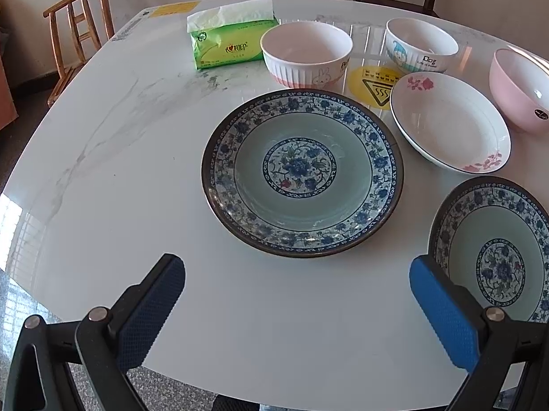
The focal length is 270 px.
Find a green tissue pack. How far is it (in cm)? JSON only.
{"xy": [225, 34], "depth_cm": 34.1}
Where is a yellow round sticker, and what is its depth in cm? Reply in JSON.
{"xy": [368, 82], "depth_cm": 35.7}
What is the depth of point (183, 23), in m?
0.482
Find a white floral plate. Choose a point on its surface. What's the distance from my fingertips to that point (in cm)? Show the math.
Where the fingertips would meet: at (295, 245), depth: about 13.1 cm
White floral plate: at (302, 171), depth: about 27.2 cm
Forward = object depth - fingertip depth = 27.2 - 13.1 = 14.1 cm
Right of the fingertips: about 0.6 cm
Down from the fingertips: about -3.8 cm
Total distance = sqrt(forward^2 + right^2 + down^2) = sqrt(14.1^2 + 0.6^2 + (-3.8)^2) = 14.6 cm
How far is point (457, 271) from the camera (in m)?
0.209
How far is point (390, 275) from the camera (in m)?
0.219
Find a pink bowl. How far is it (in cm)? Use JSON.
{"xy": [522, 96], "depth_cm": 24.5}
